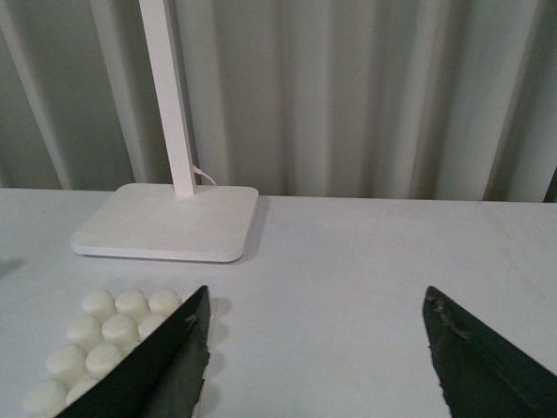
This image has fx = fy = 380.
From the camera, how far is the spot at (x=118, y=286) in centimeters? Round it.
40
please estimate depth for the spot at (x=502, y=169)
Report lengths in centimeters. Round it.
57
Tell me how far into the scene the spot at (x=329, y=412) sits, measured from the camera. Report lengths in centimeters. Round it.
27
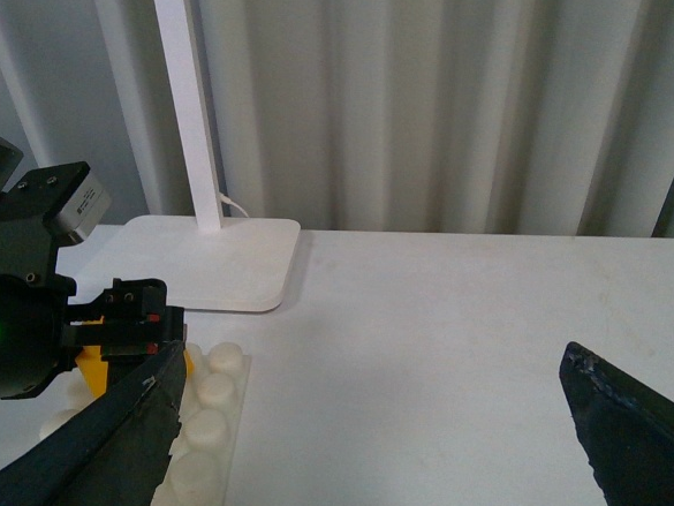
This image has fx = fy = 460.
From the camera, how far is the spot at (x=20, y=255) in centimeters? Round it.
20
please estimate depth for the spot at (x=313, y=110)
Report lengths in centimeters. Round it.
55
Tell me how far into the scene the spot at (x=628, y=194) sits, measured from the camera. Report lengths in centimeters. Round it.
55
